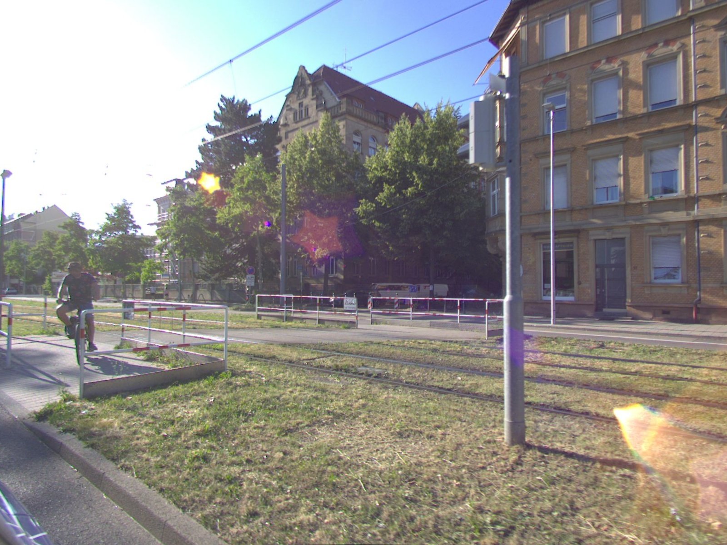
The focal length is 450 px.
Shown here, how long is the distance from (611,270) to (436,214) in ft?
31.8

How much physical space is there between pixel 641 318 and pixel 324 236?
22874mm

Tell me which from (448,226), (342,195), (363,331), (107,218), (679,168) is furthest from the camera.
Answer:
(107,218)

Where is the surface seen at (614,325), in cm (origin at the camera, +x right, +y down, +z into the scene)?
(975, 200, 1765)

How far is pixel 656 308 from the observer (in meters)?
19.4

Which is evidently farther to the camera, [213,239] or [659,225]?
[213,239]

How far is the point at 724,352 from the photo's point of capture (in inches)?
380

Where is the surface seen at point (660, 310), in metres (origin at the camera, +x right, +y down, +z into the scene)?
(12.57, 1.57, 19.28)

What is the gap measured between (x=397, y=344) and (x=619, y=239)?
49.4 feet

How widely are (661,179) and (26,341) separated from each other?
78.2ft

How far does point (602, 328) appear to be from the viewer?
1702 centimetres

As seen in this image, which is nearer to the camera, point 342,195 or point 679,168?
point 679,168

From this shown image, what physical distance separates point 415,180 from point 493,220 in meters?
4.82

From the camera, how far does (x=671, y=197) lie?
1894cm

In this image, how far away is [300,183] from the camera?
33.4 meters

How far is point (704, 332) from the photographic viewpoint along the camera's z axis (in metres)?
15.2

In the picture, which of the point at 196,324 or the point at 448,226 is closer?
the point at 196,324

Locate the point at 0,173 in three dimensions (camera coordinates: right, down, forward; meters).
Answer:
(-10.22, -2.71, 12.67)

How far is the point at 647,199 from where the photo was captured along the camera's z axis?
1951 cm

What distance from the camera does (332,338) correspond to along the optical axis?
11.9m

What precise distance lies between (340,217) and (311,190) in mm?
3492

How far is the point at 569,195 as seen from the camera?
21.9 m

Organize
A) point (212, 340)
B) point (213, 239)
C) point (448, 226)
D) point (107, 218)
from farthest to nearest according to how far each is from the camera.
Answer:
point (107, 218) > point (213, 239) > point (448, 226) > point (212, 340)
